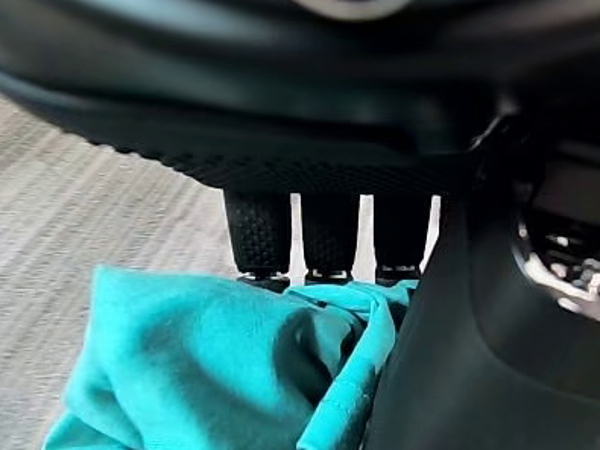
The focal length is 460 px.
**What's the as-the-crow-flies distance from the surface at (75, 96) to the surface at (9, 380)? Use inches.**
Approximately 23 in.

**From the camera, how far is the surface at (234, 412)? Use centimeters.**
Approximately 9 cm.

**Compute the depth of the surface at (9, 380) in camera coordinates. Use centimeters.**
Approximately 54 cm.

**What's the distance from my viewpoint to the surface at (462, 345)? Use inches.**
Approximately 2 in.

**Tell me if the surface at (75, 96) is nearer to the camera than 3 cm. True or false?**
False.

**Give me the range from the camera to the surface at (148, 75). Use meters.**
Approximately 0.06 m.

